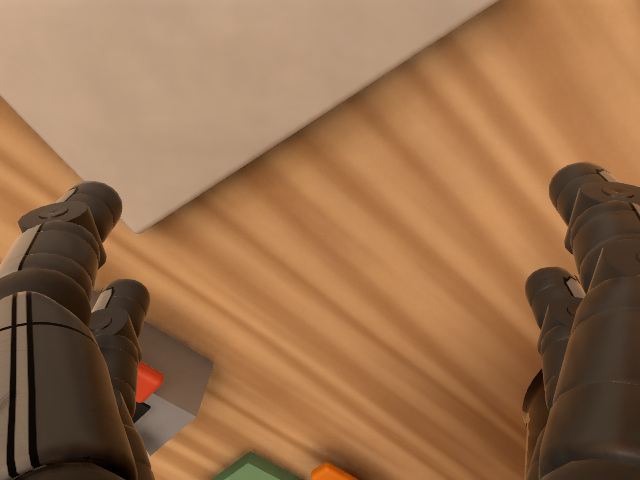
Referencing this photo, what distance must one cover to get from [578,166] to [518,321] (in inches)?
8.99

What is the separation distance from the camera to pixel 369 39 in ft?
0.672

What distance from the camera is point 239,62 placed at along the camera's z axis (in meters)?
0.212

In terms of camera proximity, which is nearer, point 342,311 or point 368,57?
point 368,57

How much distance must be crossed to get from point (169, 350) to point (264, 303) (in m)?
0.084

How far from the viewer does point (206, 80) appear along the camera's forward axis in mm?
216

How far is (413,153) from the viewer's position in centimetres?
25.1

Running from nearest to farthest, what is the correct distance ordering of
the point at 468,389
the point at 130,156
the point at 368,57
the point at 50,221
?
the point at 50,221 < the point at 368,57 < the point at 130,156 < the point at 468,389

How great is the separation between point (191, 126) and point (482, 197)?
18.5 centimetres

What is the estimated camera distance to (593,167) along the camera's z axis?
0.379 ft

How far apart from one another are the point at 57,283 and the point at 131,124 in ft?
0.580

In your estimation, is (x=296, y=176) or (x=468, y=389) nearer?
(x=296, y=176)

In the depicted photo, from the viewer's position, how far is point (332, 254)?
28.8 centimetres

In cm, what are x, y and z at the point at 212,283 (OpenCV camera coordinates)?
(-8.0, 3.2, 30.2)

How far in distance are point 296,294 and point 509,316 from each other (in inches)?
6.46

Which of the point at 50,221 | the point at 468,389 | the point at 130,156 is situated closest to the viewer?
the point at 50,221

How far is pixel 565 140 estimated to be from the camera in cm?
24.5

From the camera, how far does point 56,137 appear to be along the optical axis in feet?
0.765

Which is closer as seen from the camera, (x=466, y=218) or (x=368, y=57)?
(x=368, y=57)

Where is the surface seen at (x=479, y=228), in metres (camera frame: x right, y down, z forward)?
(0.108, -0.008, 0.275)

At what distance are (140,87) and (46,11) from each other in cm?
5.3

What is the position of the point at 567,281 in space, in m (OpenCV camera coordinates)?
(0.079, 0.013, 0.131)

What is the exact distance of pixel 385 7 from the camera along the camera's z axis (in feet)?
0.649
